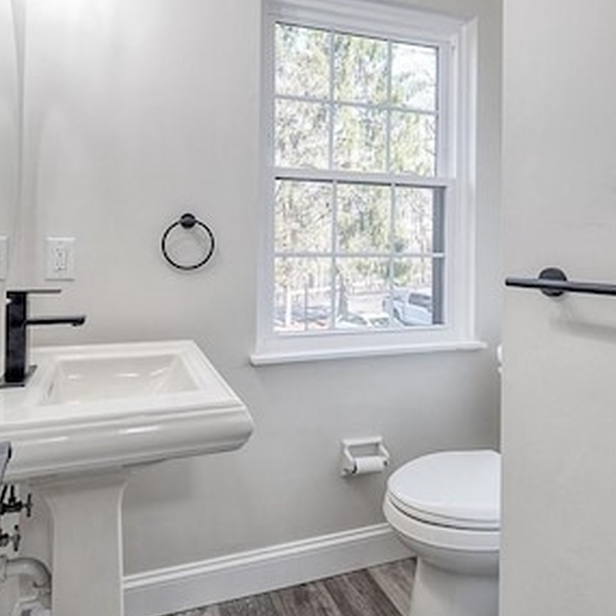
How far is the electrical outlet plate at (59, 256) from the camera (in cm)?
140.6
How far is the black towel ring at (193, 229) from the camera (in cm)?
151.4
